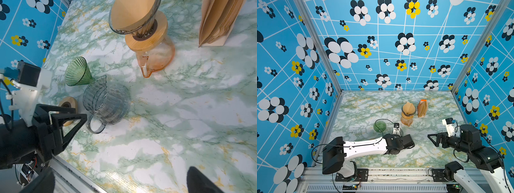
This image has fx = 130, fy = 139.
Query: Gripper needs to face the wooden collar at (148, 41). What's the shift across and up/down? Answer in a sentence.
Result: You'd go 2.5 inches to the right and 2.2 inches up.
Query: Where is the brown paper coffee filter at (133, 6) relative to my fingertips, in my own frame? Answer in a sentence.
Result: It needs 1.2 inches to the right, 4.7 inches up and 10.9 inches forward.
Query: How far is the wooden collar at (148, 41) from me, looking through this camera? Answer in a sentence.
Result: The wooden collar at (148, 41) sits about 11.5 inches away.
